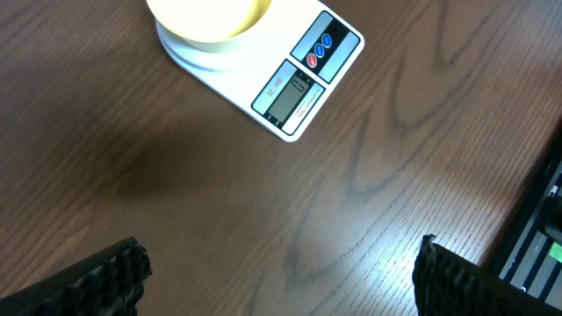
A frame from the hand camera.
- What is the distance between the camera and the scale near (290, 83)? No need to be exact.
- 31 centimeters.
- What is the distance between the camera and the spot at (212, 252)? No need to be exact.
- 31 centimeters.
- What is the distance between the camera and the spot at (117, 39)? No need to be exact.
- 33 centimeters.
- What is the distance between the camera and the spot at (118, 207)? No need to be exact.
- 31 centimeters.
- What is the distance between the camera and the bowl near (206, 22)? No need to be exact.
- 29 centimeters.
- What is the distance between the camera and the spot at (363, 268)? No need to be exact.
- 31 centimeters.
